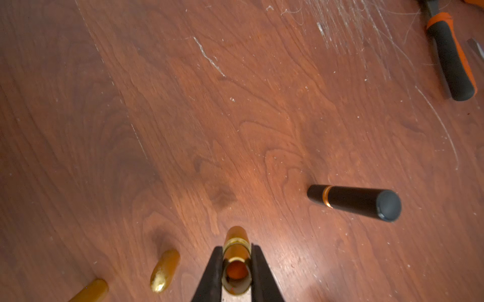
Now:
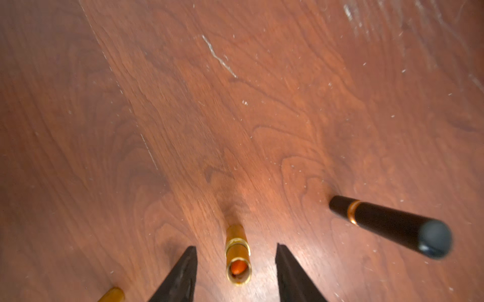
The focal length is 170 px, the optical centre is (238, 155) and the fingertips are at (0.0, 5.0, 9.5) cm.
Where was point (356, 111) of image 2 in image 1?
[328, 111]
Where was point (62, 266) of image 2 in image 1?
[40, 258]
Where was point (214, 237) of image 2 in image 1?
[202, 224]
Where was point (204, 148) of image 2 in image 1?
[193, 140]
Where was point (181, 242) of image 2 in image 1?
[170, 230]
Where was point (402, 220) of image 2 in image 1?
[363, 195]
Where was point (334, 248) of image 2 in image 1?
[312, 232]
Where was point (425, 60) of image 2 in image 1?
[382, 72]
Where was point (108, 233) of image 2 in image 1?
[93, 222]
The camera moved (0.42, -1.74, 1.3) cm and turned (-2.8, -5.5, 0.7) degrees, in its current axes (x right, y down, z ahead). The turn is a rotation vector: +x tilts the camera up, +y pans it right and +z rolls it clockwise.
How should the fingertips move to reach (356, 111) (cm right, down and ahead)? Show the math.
Match in image 1: (328, 111)
Lens distortion: small
With the camera's turn undone = (328, 111) rotated by (2.8, 5.5, -0.7) degrees = (351, 98)
Shift in y = 98 − 111 = -13 px
Pixels from centre = 98 − 155 = -57 px
Depth = (focal length × move down − pixels from centre × move ahead) ÷ shift = (170 × (-1.74) − (-57) × 1.3) ÷ (-13) = (-295.8 − (-74.1)) ÷ (-13) = -221.7 ÷ (-13) = 17.1 cm
Right of the camera ≈ 11.9 cm
Down from the camera ≈ -4.2 cm
From the fingertips = (right, down, depth) − fingertips = (11.9, -4.2, 17.1) − (0.0, 5.0, 9.5) = (11.9, -9.2, 7.6) cm
Between the fingers? no
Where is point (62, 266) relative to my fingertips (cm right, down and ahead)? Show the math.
Match in image 1: (40, 258)
Lens distortion: small
With the camera's turn undone = (40, 258) rotated by (2.8, 5.5, -0.7) degrees = (80, 240)
Shift in y = 240 − 266 = -26 px
Pixels from centre = 240 − 155 = 85 px
Depth = (focal length × move down − pixels from centre × move ahead) ÷ shift = (170 × (-1.74) − 85 × 1.3) ÷ (-26) = (-295.8 − 110.5) ÷ (-26) = -406.3 ÷ (-26) = 15.6 cm
Right of the camera ≈ -16.2 cm
Down from the camera ≈ 9.6 cm
From the fingertips = (right, down, depth) − fingertips = (-16.2, 9.6, 15.6) − (0.0, 5.0, 9.5) = (-16.2, 4.6, 6.1) cm
Between the fingers? no
